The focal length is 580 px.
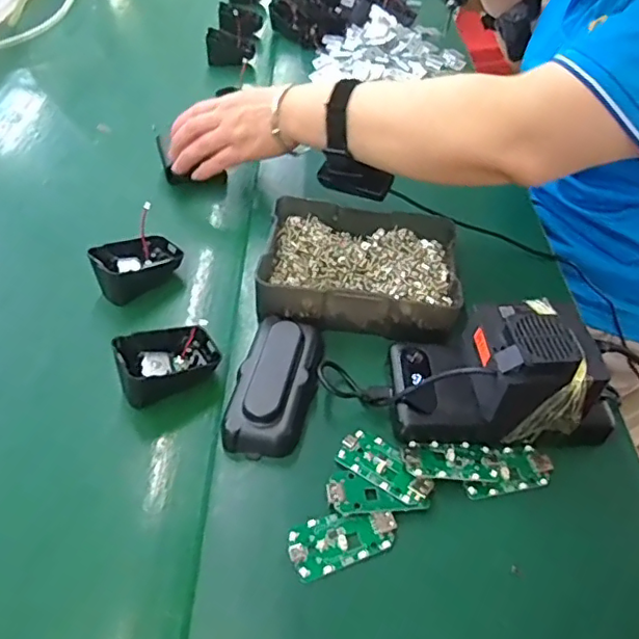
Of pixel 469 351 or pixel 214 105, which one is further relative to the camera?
pixel 214 105

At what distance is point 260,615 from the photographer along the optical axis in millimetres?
335

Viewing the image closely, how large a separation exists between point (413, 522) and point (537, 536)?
0.080m

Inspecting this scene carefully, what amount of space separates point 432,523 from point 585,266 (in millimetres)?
369

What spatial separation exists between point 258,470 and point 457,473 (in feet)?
0.422

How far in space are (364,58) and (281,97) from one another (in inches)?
12.50

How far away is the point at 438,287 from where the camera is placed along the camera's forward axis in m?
0.470

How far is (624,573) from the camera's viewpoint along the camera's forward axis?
1.170ft

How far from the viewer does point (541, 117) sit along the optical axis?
0.423 m

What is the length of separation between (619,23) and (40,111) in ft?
2.080

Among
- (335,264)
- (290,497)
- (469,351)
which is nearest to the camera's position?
(290,497)

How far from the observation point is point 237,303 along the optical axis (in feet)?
1.582

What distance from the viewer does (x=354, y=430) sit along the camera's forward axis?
408 millimetres

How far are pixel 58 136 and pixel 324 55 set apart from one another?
372 millimetres

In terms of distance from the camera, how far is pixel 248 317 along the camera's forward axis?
47.2cm

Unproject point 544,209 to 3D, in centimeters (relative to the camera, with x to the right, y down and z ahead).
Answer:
(24.8, -12.1, 61.5)

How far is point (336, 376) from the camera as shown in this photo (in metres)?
0.436

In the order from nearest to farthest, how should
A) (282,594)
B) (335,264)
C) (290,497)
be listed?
(282,594) → (290,497) → (335,264)

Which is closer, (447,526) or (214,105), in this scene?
(447,526)

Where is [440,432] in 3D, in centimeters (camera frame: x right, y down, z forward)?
(8.5, 7.7, 40.6)

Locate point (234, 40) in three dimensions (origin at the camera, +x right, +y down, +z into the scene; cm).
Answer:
(-11.8, -39.4, 80.0)

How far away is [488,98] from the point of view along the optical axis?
0.437m

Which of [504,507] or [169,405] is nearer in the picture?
[504,507]
